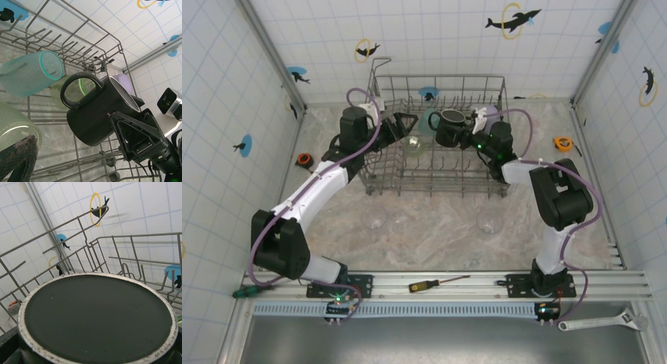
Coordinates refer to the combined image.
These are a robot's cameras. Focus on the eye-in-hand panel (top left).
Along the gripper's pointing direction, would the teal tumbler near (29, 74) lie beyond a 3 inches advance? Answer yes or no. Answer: yes
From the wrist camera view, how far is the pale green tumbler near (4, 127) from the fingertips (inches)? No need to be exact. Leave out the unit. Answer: 5
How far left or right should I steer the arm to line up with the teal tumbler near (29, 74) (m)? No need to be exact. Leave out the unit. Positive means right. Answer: -0.13
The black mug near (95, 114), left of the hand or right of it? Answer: left
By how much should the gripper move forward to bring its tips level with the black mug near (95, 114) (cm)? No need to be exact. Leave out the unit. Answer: 11
